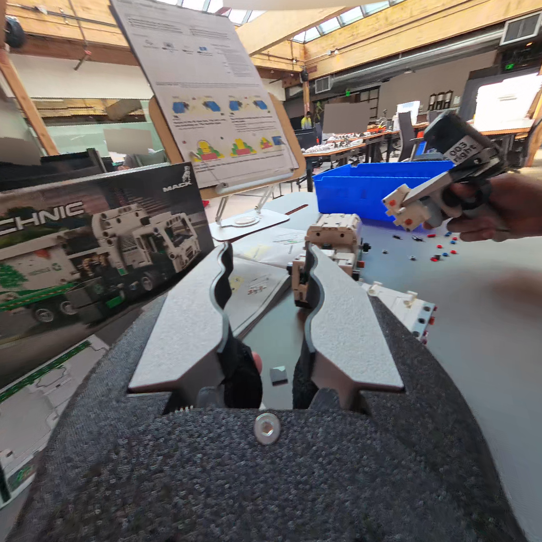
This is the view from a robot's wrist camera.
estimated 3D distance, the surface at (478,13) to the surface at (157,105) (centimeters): 818.2
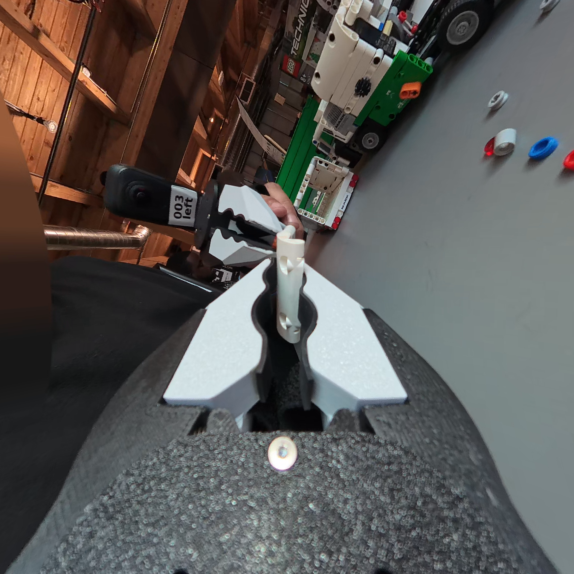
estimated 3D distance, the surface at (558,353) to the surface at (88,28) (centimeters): 376.2
